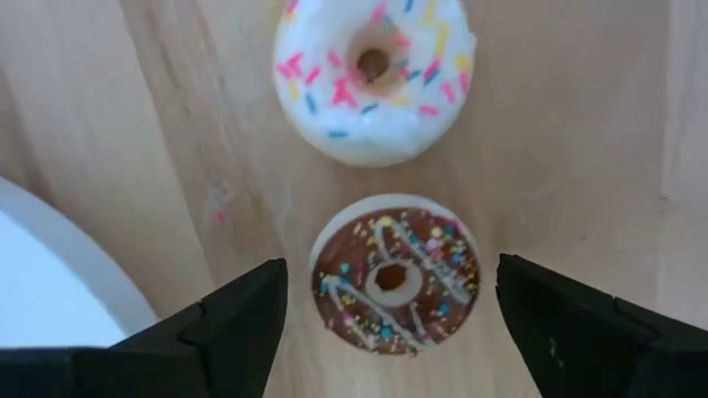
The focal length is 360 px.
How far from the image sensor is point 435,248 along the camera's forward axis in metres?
0.091

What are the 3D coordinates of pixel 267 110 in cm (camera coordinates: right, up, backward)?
(-2.5, 2.6, -10.1)

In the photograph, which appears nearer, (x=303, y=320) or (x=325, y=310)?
(x=325, y=310)

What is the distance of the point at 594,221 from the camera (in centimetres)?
10.7

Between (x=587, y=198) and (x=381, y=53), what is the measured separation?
0.243 feet

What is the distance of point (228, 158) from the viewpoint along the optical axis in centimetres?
10.5

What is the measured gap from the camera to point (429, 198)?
0.348ft

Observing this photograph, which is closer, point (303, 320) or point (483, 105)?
point (483, 105)

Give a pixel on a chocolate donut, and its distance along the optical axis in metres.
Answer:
[395,274], 0.097 metres

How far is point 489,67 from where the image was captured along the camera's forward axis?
9.6 cm

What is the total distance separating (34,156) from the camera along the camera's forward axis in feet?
0.352

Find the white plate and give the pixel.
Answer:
(44, 289)

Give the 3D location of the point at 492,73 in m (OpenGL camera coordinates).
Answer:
(0.037, 0.035, -0.096)

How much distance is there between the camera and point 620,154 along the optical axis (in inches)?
3.98

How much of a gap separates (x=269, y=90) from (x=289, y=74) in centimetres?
2.2

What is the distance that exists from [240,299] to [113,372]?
3.5 cm

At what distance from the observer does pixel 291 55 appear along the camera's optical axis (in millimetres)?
79

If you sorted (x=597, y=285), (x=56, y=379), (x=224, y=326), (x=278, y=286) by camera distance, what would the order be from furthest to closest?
1. (x=597, y=285)
2. (x=278, y=286)
3. (x=224, y=326)
4. (x=56, y=379)

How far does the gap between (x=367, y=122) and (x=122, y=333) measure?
0.085 meters
